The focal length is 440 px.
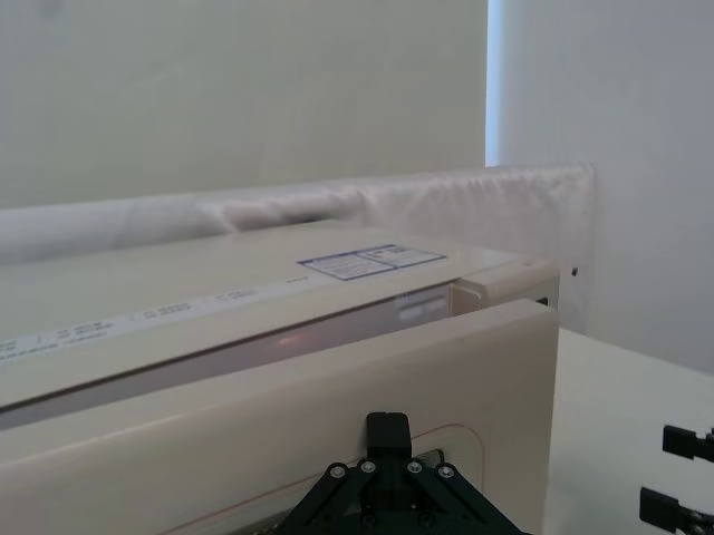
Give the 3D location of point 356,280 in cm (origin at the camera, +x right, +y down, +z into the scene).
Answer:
(-0.3, 0.8, 27.2)

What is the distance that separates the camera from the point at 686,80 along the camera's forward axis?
698 millimetres

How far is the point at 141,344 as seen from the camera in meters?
0.186

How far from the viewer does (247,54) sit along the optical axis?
57.6cm

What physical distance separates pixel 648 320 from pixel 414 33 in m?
0.663

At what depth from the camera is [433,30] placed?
2.552 ft

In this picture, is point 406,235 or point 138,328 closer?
point 138,328

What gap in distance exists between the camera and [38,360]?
177 mm

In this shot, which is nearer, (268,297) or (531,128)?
(268,297)

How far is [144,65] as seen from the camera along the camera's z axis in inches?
19.79

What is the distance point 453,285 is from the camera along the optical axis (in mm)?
270

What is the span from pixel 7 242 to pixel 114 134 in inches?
7.27

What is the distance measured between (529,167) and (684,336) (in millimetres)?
399

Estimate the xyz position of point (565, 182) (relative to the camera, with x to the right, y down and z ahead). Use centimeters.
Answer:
(37.3, -15.7, 80.6)

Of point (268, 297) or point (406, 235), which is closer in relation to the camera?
point (268, 297)

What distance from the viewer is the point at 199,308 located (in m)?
0.229

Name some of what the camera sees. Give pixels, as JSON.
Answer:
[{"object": "door", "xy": [335, 406]}]

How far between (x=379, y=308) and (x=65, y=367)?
5.68 inches
